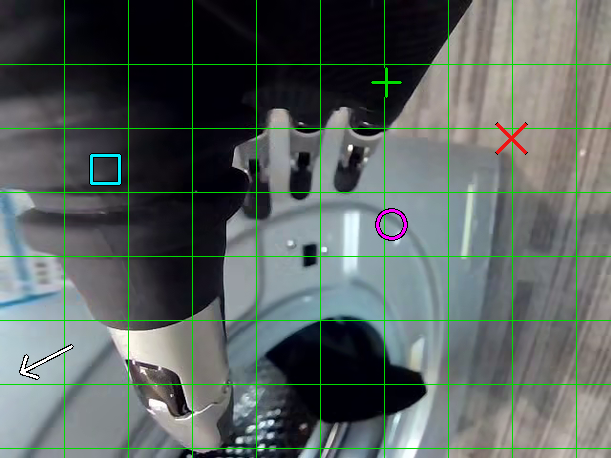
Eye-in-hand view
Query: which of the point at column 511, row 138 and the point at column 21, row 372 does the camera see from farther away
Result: point at column 511, row 138
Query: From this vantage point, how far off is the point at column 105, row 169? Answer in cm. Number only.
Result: 4.6
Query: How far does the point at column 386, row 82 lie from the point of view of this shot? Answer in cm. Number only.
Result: 7.5
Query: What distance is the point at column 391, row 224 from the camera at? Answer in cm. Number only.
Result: 33.0
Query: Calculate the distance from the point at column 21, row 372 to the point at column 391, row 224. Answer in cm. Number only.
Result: 32.0
